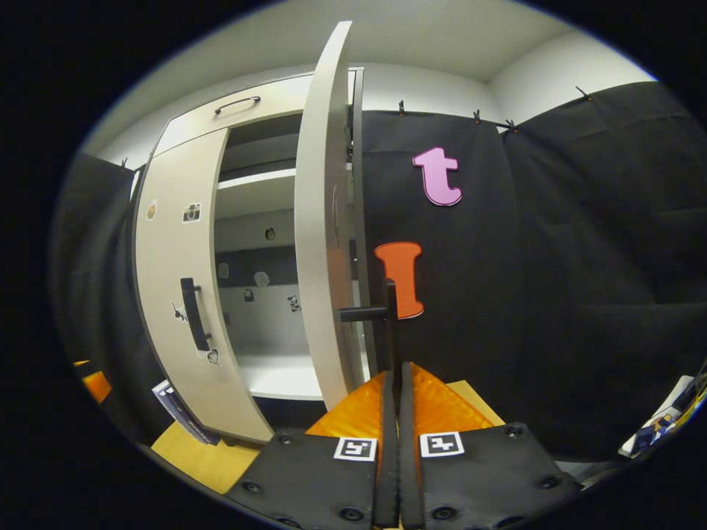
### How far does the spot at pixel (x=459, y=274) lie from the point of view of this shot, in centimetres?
83 cm

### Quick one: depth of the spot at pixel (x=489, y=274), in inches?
33 in

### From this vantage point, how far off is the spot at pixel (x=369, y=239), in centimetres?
82 cm

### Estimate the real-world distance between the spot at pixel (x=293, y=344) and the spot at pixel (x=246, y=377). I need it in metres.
0.23 m

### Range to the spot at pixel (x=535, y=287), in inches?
31 in

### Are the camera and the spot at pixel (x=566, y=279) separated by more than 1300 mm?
No

